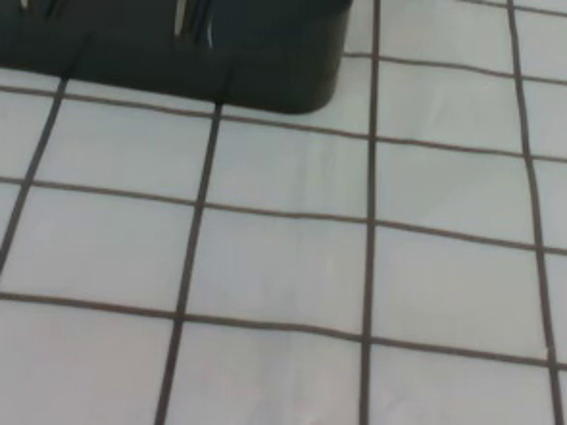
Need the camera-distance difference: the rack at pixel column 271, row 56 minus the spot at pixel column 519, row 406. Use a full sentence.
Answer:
Taking the spot at pixel column 519, row 406 as the reference, the rack at pixel column 271, row 56 is farther away by 4.9 centimeters.
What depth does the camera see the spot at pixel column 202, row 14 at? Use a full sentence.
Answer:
Measured from the camera, the spot at pixel column 202, row 14 is 39.5 centimeters away.
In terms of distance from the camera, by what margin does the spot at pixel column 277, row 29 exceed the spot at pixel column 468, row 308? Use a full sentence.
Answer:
Measured from the camera, the spot at pixel column 277, row 29 sits behind the spot at pixel column 468, row 308 by 7.4 centimeters.
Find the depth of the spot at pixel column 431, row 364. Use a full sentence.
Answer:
The image puts the spot at pixel column 431, row 364 at a depth of 30.6 centimeters.
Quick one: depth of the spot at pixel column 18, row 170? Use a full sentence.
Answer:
From the viewpoint of this photo, the spot at pixel column 18, row 170 is 33.6 centimeters away.
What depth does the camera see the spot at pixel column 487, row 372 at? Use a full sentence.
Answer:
Relative to the camera, the spot at pixel column 487, row 372 sits at a depth of 30.6 centimeters.
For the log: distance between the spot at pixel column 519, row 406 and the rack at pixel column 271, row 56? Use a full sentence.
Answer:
A string stretched from the spot at pixel column 519, row 406 to the rack at pixel column 271, row 56 would measure 12.6 centimeters.
